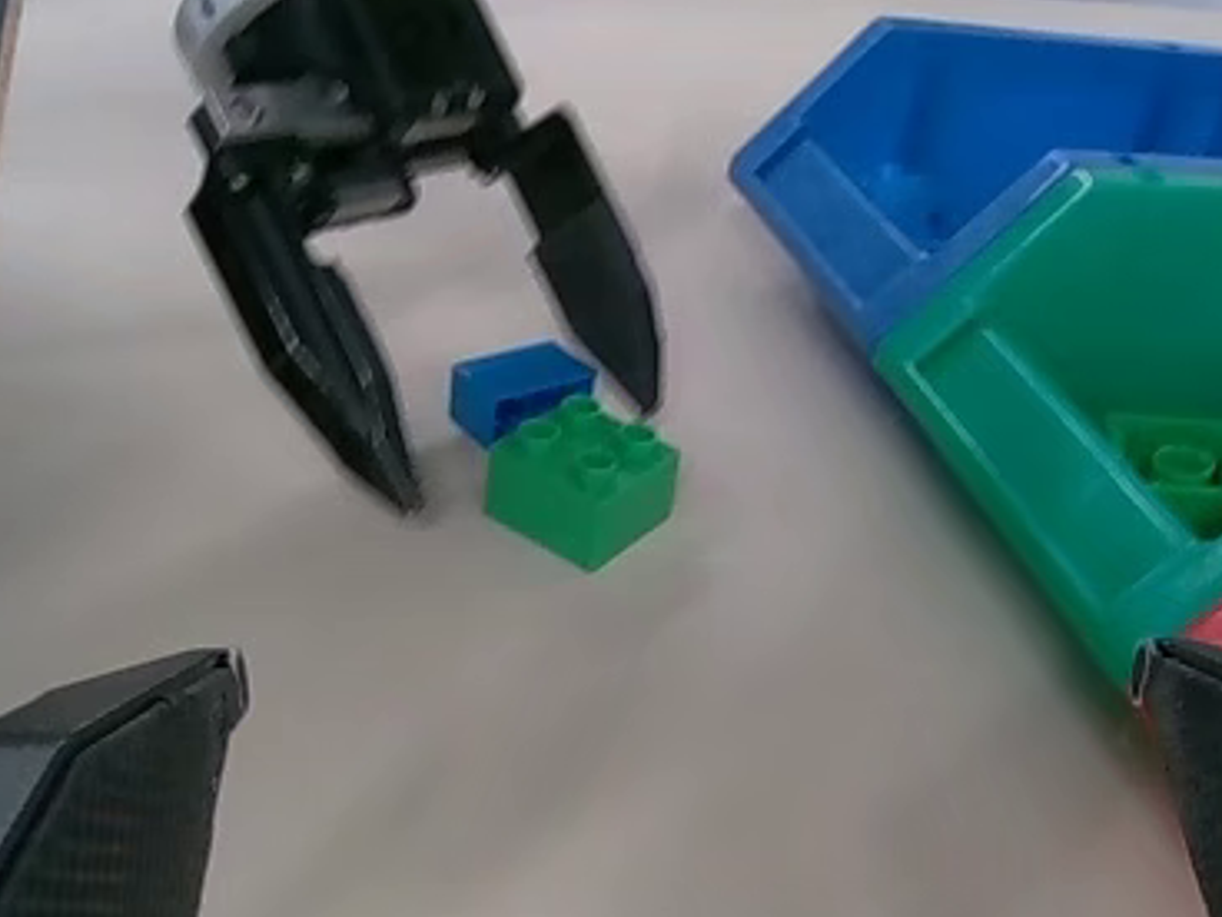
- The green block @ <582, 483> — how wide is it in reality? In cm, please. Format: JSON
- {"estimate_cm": 4.1}
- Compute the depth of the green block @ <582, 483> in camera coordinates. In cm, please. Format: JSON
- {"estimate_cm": 28.0}
